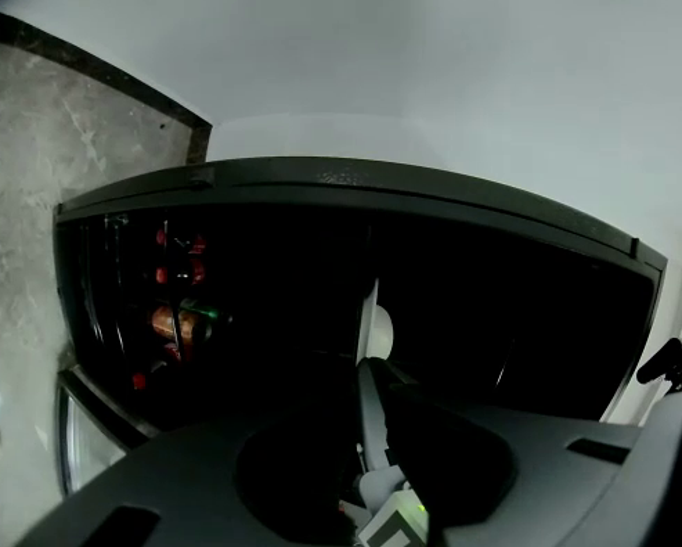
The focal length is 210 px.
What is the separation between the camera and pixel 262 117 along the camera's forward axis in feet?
1.58

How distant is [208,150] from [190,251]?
0.39m

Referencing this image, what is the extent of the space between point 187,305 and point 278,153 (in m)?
0.41

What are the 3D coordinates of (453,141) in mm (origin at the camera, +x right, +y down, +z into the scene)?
(259, -327, 414)

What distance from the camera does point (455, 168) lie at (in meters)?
0.43

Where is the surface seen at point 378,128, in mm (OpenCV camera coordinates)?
(78, -353, 443)

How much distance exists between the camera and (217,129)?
1.709 feet

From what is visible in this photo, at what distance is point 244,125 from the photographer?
0.50 m

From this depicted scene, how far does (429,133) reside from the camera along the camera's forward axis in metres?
0.42

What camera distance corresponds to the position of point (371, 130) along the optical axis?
44.7 cm

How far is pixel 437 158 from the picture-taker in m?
0.43

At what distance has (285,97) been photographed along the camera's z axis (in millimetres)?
411

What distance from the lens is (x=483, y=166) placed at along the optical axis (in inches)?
16.14

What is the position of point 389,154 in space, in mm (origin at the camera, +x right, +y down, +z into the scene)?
(107, -288, 454)
